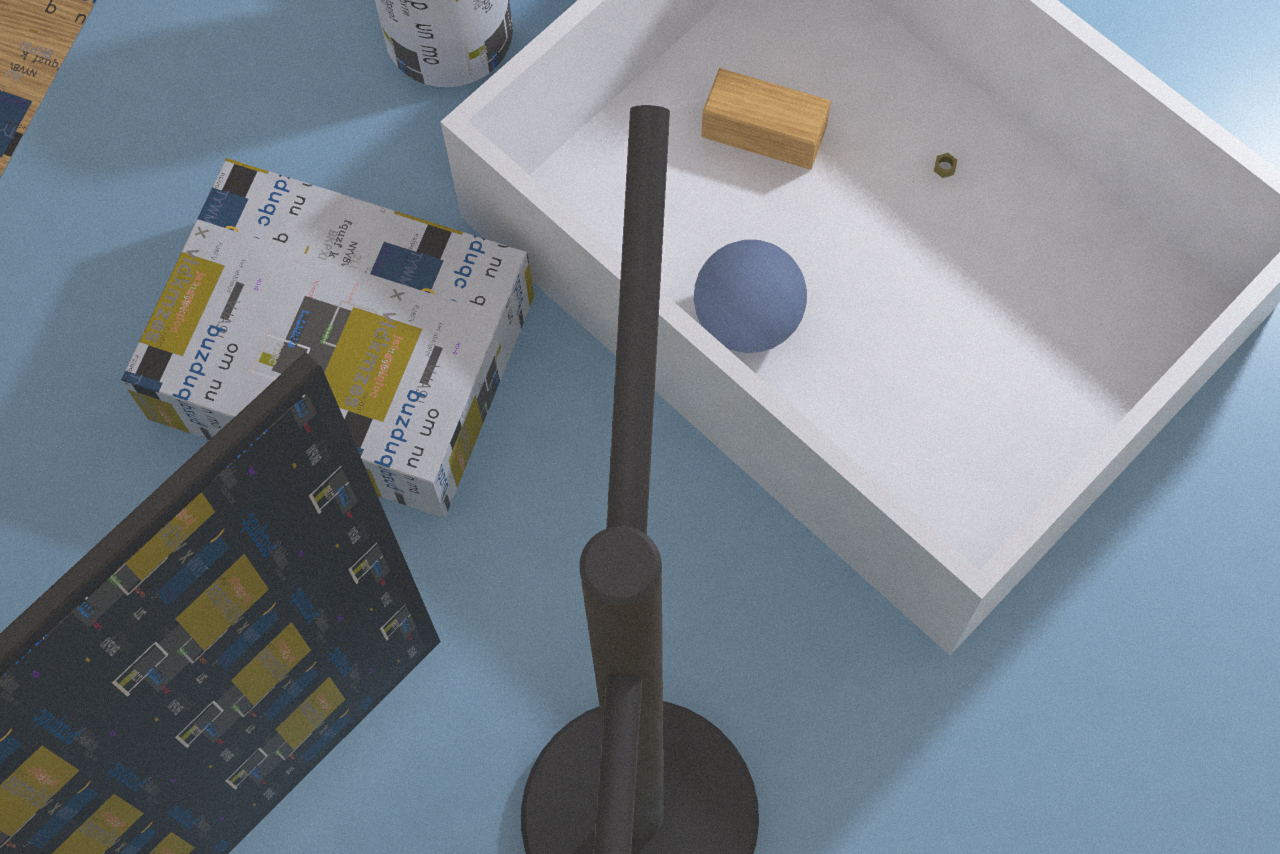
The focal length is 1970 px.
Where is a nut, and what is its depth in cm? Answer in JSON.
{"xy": [945, 159], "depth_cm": 122.2}
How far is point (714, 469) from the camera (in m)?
1.16
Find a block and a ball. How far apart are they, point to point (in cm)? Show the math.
Block: pixel (765, 118), depth ≈ 119.8 cm
Ball: pixel (750, 296), depth ≈ 112.5 cm
Offset across the image ≈ 11.4 cm
Depth offset = 119.8 - 112.5 = 7.3 cm
Straight-line distance = √(offset across the image² + depth offset²) = √(11.4² + 7.3²) = 13.5 cm
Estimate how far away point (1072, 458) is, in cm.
115.5
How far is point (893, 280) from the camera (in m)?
1.20
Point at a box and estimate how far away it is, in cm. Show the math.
Pixel: (346, 303)
Opposite edges: (168, 279), (496, 388)
Apparent span = √((496 - 168)² + (388 - 279)²) = 346 px
Actual span ≈ 19.9 cm
Depth = focal length · actual span / apparent span = 1970 · 19.9 / 346 = 113.3 cm
